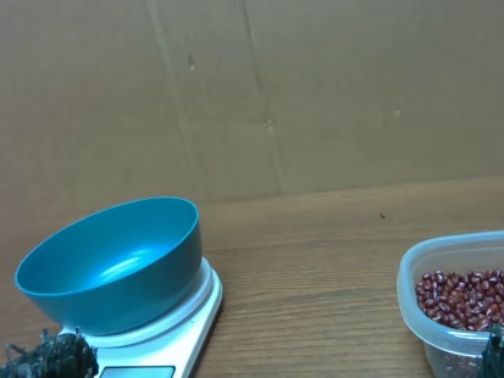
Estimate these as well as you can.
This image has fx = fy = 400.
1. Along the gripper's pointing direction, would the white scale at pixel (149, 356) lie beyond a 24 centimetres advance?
No
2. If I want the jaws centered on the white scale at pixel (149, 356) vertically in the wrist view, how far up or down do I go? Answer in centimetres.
18.0 down
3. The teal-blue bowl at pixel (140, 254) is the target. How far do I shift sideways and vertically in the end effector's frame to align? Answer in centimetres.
17.1 left, 15.8 down
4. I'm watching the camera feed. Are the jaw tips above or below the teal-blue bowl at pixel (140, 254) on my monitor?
Below
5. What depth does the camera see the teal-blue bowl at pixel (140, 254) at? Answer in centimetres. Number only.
44.5
